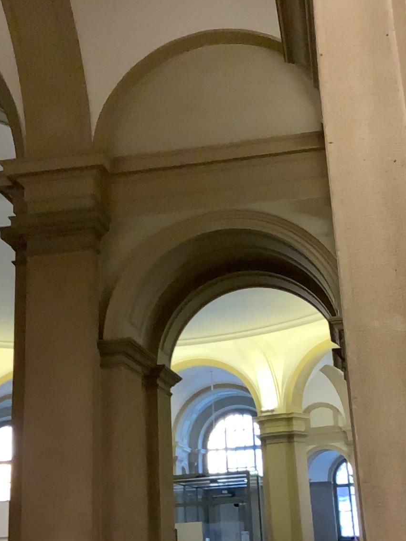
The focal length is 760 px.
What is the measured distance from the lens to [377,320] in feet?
5.11

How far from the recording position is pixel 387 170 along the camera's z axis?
165 centimetres

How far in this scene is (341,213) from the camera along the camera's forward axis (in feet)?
5.45

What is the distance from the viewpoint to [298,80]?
84.2 inches

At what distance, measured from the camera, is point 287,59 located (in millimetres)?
2136

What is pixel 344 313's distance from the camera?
1.61m

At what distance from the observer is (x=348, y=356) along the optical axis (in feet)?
5.06
